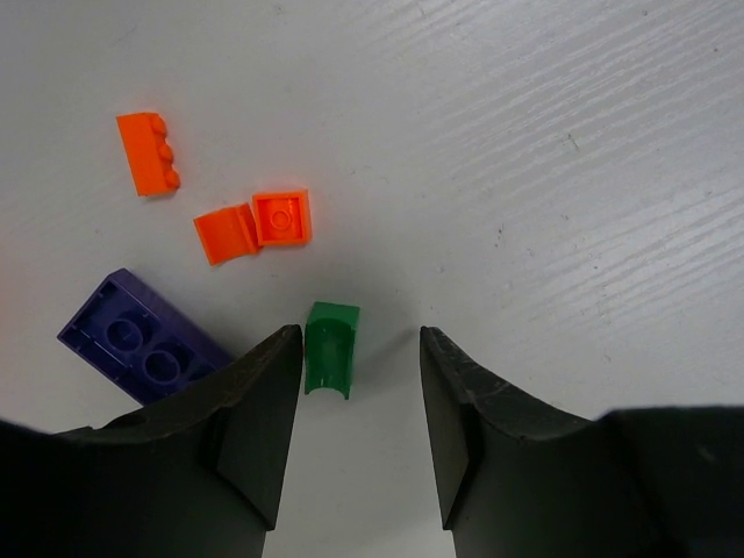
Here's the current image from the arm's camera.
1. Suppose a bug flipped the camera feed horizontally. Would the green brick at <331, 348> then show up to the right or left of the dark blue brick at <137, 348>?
left
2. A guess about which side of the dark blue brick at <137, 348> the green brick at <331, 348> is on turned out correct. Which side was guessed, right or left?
right
